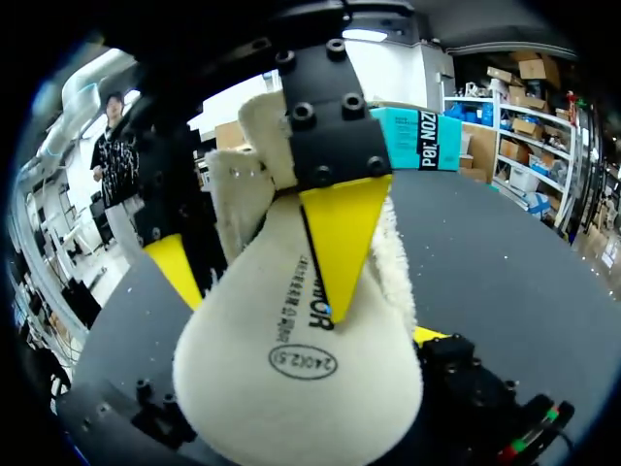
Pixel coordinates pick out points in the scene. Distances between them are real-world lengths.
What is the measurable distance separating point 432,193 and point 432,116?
0.761 feet

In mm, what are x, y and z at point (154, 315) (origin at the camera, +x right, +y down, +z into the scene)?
(-147, 59, 124)

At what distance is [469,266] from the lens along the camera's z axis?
14.5cm

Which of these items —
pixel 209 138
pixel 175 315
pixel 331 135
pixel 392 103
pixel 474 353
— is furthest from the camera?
pixel 209 138

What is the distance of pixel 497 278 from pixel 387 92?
3.819 m

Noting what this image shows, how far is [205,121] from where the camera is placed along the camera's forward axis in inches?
91.46

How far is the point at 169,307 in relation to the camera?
13.3 cm

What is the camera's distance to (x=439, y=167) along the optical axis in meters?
0.421

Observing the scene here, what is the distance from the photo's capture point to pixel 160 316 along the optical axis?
0.404 ft

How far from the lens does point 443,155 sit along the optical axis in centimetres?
40.4

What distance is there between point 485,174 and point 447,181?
1800mm

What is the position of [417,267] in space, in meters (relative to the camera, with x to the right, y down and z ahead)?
(0.077, 0.016, 0.153)

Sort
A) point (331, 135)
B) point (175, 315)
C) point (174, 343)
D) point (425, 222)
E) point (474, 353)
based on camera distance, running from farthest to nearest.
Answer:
point (425, 222) → point (175, 315) → point (174, 343) → point (474, 353) → point (331, 135)

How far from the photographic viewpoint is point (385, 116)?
355 mm

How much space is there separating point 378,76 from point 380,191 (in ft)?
12.879

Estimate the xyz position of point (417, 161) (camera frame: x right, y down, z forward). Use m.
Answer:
(0.220, -0.201, 0.410)

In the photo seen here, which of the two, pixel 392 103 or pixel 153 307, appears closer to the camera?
pixel 153 307

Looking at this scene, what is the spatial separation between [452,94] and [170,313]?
156.61 inches

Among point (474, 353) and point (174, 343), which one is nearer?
point (474, 353)

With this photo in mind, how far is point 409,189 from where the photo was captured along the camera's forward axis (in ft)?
1.006

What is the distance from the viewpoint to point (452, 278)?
0.451 feet

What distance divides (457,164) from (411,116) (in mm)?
188

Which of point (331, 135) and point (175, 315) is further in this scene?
point (175, 315)
